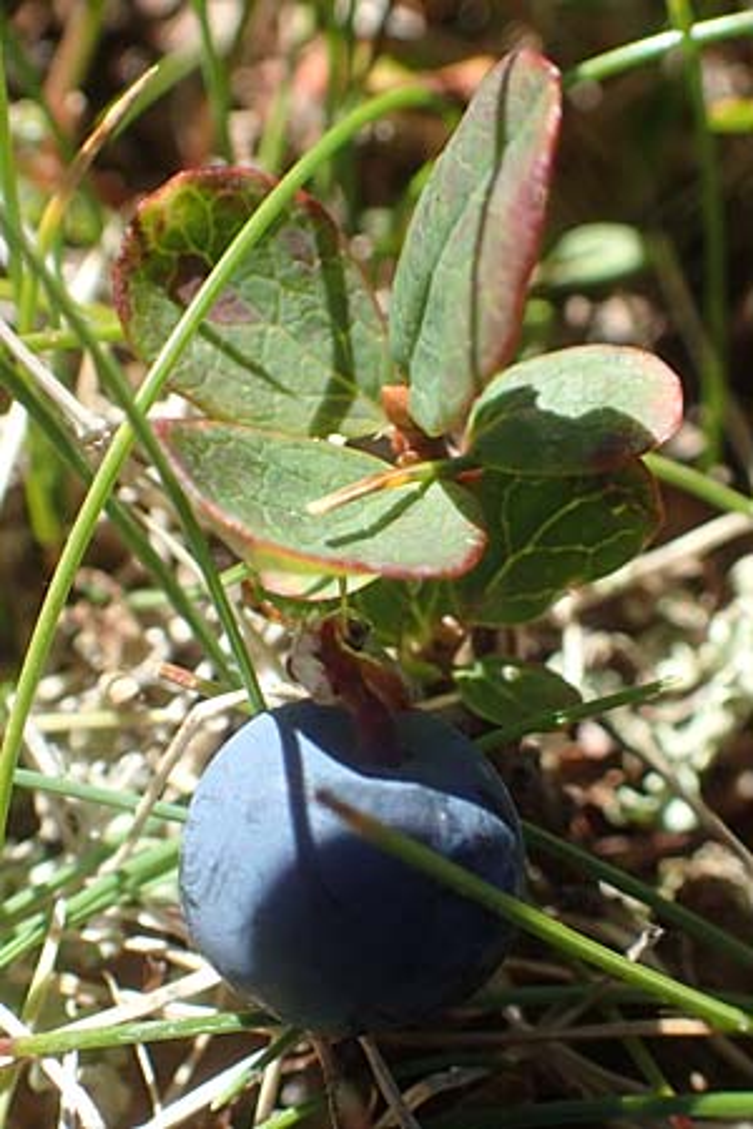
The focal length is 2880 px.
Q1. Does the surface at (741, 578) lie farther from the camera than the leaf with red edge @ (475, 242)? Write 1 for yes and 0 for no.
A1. 1

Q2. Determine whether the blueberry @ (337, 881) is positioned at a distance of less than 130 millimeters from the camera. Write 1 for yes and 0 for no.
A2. 1

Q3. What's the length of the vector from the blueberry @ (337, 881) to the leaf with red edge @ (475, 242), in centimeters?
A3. It's about 1.7 centimeters.

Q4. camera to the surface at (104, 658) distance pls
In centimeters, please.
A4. It's roughly 9.6 centimeters from the lens.

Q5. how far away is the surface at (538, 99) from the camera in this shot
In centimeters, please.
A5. Roughly 7.3 centimeters from the viewpoint.

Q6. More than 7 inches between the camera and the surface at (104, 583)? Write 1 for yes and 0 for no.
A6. 0

